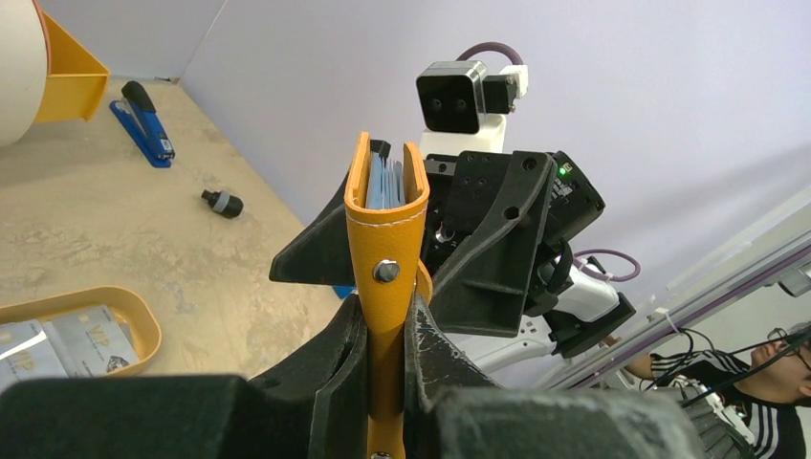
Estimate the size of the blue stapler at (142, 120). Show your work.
Actual span ≈ 14.7 cm
Edge pixels: (121, 90), (170, 160)
Span in pixels = √((170 − 121)² + (160 − 90)²) = 85 px
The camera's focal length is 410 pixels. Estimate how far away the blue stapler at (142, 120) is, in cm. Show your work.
Depth = focal length × actual span / span in pixels = 410 × 14.7 / 85 = 70.9 cm
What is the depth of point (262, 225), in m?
0.79
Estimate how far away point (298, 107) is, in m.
0.85
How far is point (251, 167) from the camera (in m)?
0.88
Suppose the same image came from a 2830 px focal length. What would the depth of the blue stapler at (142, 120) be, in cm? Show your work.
Depth = focal length × actual span / span in pixels = 2830 × 14.7 / 85 = 489.4 cm
